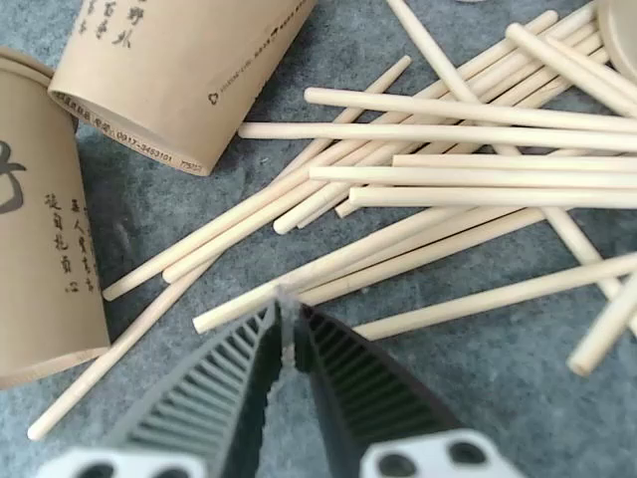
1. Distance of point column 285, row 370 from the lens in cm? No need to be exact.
15
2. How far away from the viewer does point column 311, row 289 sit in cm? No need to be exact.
16
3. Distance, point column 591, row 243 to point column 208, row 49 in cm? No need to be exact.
14
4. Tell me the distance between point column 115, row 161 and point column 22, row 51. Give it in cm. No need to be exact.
8
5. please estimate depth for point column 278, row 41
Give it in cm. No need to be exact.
16
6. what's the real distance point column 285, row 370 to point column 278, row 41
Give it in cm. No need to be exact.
11
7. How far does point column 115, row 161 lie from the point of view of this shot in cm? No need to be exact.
18
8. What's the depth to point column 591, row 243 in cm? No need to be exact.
15
